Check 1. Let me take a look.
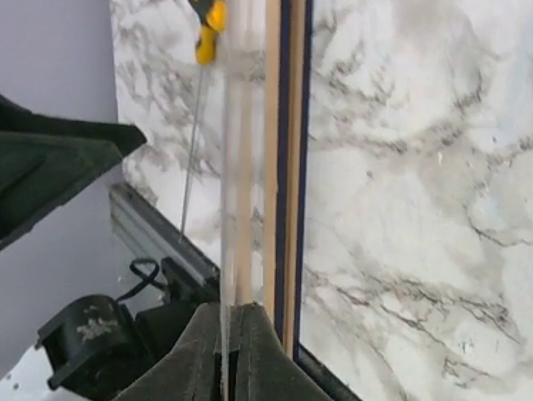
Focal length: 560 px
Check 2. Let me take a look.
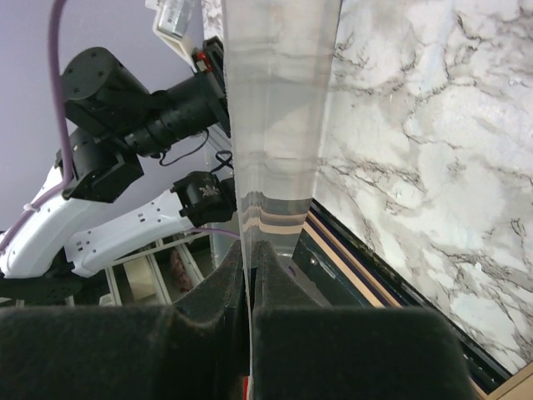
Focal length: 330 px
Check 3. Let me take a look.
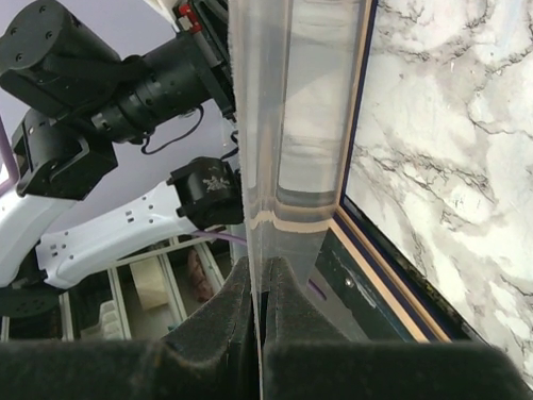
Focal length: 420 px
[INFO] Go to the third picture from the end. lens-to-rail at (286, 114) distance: 35.5 cm
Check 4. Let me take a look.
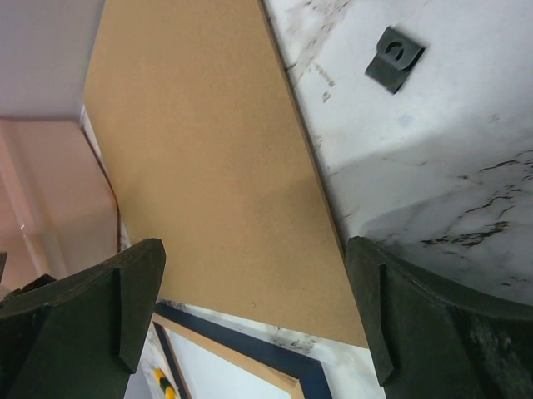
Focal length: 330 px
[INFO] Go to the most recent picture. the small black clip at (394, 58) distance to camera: 11.1 cm
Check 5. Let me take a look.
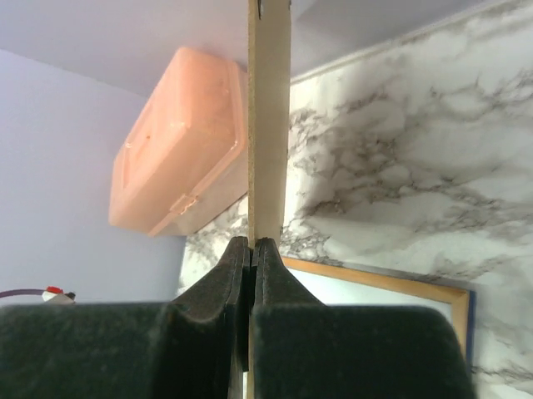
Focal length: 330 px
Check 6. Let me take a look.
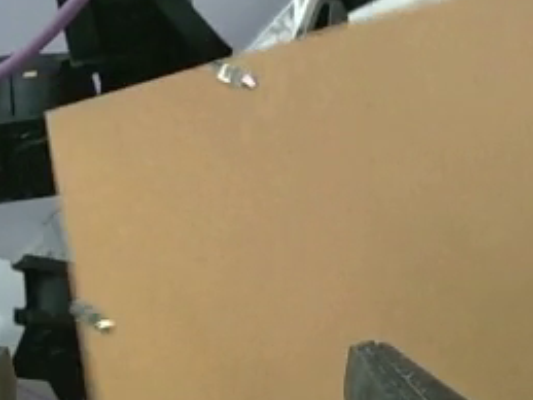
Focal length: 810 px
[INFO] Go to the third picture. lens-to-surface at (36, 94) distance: 31.2 cm
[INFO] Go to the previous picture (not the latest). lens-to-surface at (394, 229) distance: 41.6 cm
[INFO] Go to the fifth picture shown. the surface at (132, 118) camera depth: 87.3 cm
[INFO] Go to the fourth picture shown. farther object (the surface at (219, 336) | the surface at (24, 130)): the surface at (24, 130)
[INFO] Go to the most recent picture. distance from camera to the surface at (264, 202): 34.8 cm
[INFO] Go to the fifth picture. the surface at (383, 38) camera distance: 48.2 cm
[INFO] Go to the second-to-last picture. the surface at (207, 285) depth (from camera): 8.8 cm
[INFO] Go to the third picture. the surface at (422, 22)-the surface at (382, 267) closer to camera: the surface at (422, 22)
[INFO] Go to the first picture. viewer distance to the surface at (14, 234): 29.1 cm
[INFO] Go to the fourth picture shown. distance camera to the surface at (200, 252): 29.3 cm
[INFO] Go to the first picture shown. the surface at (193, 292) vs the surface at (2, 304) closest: the surface at (193, 292)
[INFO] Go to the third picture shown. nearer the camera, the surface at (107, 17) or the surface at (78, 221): the surface at (107, 17)
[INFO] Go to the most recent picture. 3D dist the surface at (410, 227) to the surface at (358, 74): 6.9 cm
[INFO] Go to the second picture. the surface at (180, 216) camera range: 52.2 cm
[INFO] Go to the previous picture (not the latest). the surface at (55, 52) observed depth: 69.8 cm
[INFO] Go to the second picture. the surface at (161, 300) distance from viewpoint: 266.3 cm
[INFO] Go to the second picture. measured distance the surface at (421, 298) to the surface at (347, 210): 12.8 cm
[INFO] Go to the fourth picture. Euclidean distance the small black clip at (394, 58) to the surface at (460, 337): 9.0 cm
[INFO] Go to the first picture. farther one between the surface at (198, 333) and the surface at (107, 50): the surface at (107, 50)
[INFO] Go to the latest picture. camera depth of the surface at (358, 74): 34.6 cm
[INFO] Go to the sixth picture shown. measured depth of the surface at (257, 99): 35.8 cm
